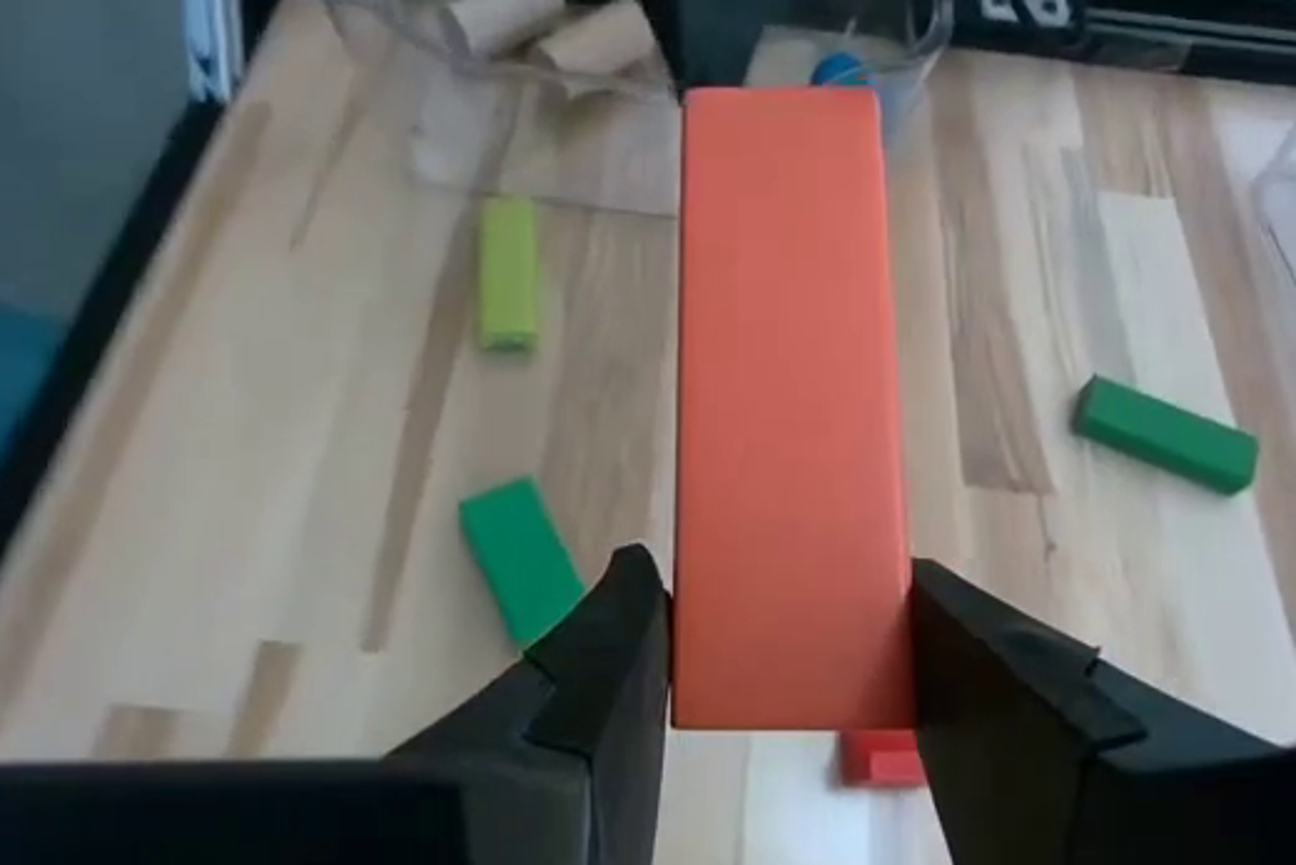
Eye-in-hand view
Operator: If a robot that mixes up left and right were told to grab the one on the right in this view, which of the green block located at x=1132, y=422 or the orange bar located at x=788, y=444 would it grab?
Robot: the orange bar
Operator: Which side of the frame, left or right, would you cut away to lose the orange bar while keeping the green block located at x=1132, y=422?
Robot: left
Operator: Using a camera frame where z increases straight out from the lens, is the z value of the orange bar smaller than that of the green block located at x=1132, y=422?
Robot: yes
